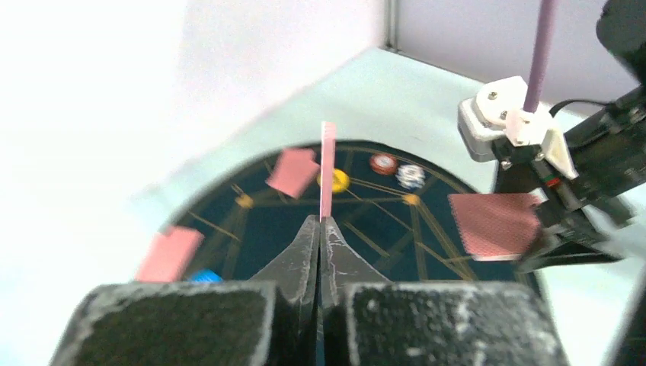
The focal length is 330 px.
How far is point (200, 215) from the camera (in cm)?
57.7
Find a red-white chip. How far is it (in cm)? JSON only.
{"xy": [382, 160], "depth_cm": 59.6}
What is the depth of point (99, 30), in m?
0.47
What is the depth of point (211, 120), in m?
0.67
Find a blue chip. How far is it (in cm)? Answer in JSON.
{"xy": [203, 274], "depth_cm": 49.7}
